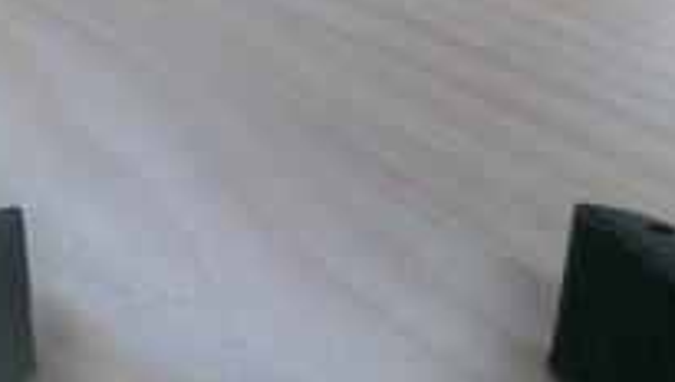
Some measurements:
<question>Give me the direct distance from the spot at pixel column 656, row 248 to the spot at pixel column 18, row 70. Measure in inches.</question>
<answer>Approximately 4.0 in.</answer>
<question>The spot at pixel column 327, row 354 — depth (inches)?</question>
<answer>The depth is 4.1 in.</answer>
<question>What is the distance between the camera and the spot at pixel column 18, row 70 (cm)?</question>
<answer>12.0 cm.</answer>
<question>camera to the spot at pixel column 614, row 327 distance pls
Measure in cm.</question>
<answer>I'd say 8.5 cm.</answer>
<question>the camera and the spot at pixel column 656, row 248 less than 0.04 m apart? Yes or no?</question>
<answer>no</answer>
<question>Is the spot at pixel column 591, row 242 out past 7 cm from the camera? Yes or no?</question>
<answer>yes</answer>
